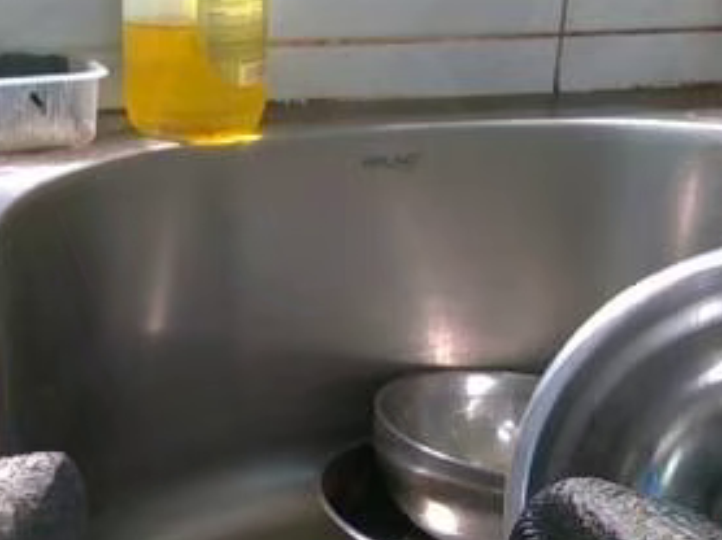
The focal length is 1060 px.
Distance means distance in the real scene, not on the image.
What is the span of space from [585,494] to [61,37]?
506 mm

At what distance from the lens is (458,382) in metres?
0.571

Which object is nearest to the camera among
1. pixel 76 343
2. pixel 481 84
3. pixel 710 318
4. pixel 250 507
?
pixel 710 318

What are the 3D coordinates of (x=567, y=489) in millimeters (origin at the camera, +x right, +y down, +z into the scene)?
(19, 21, 100)

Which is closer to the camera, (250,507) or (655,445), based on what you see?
(655,445)

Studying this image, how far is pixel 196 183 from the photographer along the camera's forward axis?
0.513m

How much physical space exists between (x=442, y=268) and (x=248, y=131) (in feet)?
0.422

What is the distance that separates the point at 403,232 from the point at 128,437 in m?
0.185

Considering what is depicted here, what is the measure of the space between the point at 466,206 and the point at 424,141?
0.041 metres

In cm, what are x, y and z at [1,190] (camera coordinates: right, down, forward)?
(-14.5, -3.2, 41.9)

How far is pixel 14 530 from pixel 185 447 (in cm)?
44.3

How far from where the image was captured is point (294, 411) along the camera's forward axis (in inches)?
21.74

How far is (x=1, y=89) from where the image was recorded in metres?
0.466

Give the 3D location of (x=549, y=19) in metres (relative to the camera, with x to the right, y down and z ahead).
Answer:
(0.104, -0.139, 0.639)

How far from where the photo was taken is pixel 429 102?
619mm

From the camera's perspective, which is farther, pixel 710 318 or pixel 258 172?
pixel 258 172

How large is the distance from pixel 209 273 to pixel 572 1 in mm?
273

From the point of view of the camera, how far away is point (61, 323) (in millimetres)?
427

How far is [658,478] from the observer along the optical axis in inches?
13.70

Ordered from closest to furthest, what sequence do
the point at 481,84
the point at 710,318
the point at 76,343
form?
1. the point at 710,318
2. the point at 76,343
3. the point at 481,84

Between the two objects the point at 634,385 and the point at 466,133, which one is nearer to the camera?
the point at 634,385

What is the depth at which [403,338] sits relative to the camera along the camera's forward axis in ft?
1.898

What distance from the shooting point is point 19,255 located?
1.300ft
